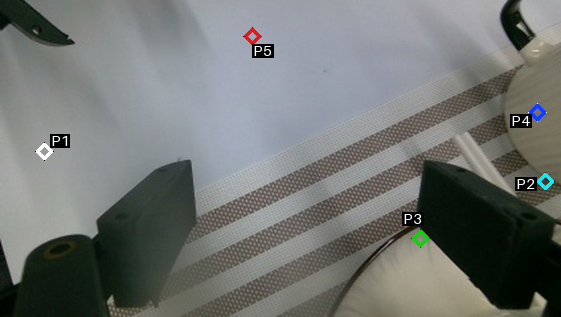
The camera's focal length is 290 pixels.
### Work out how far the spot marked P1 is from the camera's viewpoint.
Around 17.4 centimetres.

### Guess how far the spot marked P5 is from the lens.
Around 18.7 centimetres.

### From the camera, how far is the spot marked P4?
Around 15.0 centimetres.

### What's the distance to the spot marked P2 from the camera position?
Around 17.1 centimetres.

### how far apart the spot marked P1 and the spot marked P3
Around 22.2 centimetres.

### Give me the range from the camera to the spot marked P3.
Around 14.7 centimetres.

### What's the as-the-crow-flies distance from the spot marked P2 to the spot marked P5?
Around 20.2 centimetres.

